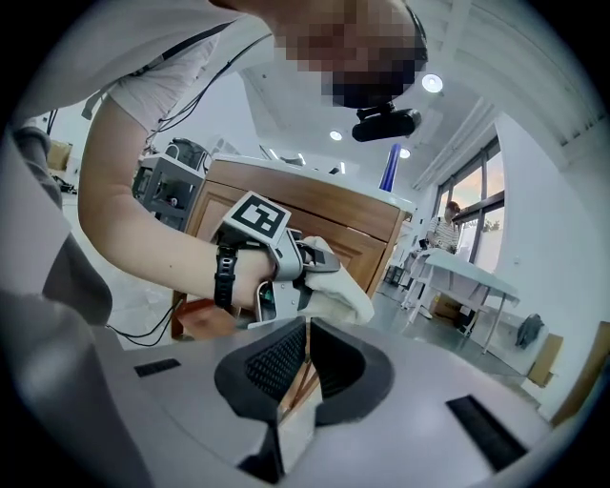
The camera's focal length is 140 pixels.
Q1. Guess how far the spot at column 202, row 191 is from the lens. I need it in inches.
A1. About 15.0in.

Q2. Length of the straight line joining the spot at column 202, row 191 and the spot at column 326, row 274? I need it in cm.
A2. About 44.6cm, straight-line.

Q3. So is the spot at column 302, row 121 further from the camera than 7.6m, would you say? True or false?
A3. false

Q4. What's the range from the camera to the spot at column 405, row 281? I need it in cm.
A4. 342.6cm, roughly.

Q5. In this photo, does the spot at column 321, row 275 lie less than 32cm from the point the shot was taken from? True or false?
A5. true

